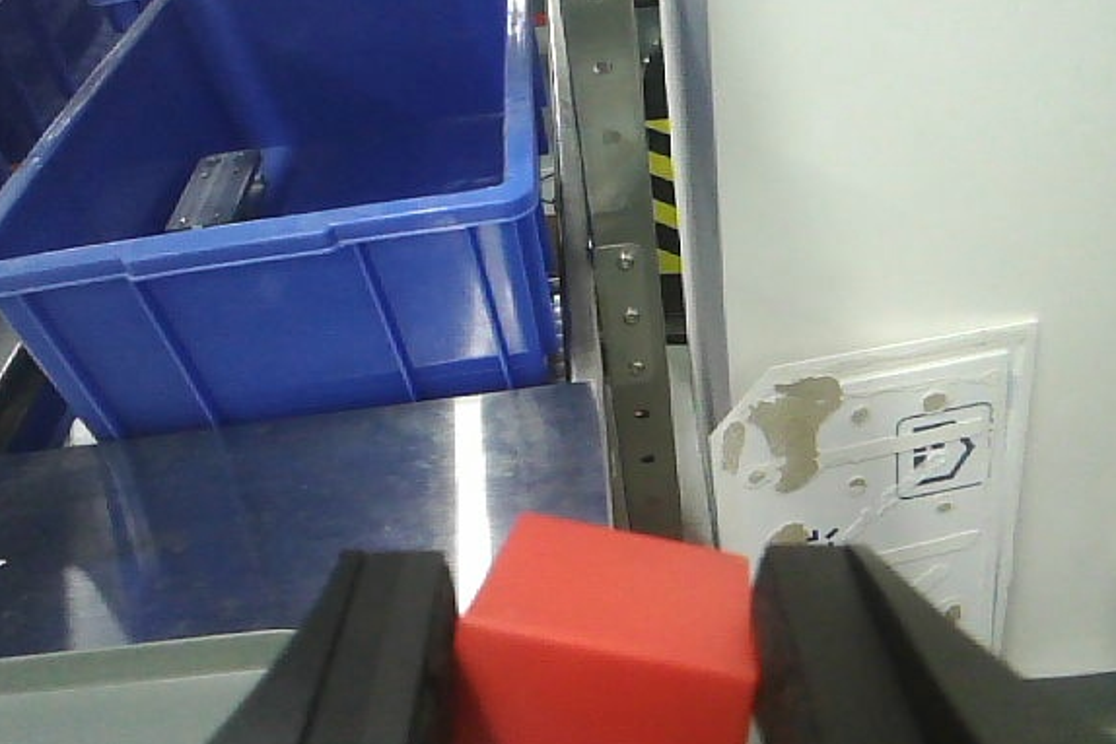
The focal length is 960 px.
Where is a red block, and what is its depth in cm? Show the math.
Position in the image: (603, 678)
Edges: (460, 680), (754, 697)
Span in the image = sqrt((754 - 460)^2 + (697 - 680)^2) = 294 px
Real span ≈ 2.9 cm
Distance = focal length * real span / span in the image = 960 * 2.9 / 294 = 9.5 cm
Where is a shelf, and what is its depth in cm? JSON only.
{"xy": [599, 210], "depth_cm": 73.9}
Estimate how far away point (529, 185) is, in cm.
57.6
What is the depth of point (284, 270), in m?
0.595
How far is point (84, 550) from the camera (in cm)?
57.1
